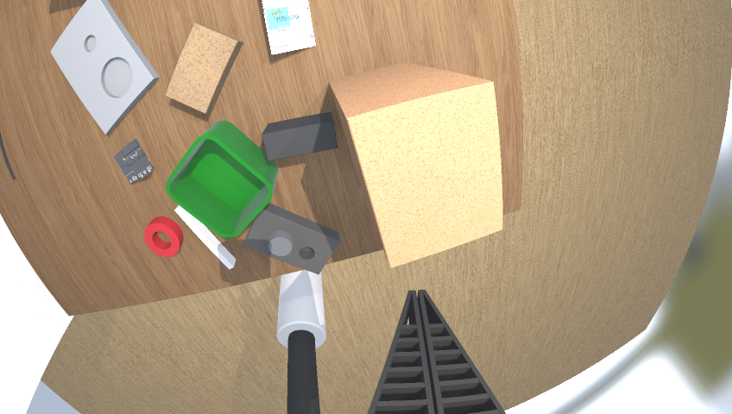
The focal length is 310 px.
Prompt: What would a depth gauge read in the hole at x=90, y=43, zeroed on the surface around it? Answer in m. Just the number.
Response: 0.007

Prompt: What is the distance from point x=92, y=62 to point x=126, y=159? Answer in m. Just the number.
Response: 0.139

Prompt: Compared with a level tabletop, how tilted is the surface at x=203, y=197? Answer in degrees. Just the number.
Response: 90

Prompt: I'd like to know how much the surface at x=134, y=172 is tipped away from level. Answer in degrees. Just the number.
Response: 25

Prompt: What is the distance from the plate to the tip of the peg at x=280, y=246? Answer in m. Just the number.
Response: 0.016

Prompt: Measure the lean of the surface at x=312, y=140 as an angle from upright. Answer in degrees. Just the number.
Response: 90

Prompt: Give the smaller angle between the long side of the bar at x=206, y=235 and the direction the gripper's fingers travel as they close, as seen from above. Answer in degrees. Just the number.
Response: 62

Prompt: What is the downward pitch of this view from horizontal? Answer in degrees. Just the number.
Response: 60

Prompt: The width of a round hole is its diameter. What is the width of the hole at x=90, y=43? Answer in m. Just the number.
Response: 0.022

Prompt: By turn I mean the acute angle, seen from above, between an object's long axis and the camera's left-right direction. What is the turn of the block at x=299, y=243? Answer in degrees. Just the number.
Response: 31

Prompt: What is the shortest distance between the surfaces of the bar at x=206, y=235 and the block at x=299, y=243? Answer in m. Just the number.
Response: 0.041

